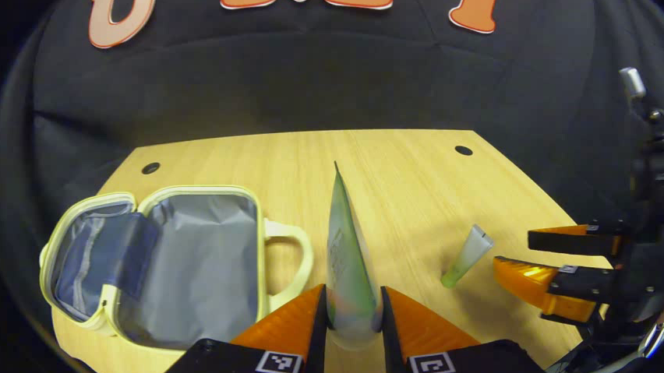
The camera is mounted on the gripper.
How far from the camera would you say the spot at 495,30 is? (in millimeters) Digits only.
447
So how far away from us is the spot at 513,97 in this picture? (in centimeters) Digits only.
64.1
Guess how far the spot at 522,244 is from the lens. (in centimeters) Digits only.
35.9
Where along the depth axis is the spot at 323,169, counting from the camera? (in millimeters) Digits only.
550
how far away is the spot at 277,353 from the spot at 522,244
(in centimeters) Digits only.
48.2
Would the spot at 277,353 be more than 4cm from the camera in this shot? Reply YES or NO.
YES
